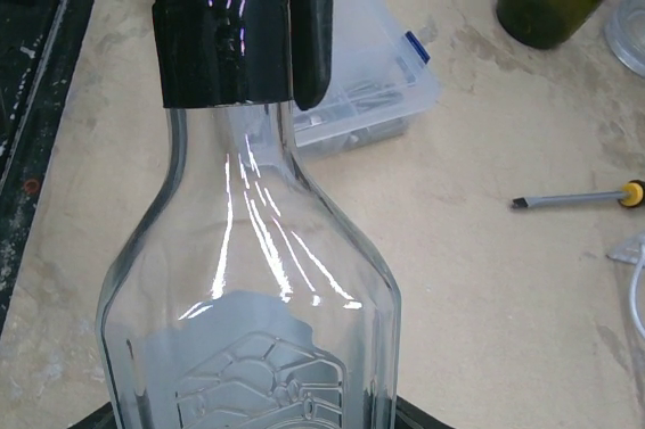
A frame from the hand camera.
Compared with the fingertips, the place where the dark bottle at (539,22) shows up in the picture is higher.
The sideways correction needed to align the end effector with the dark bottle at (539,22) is 23cm to the right.
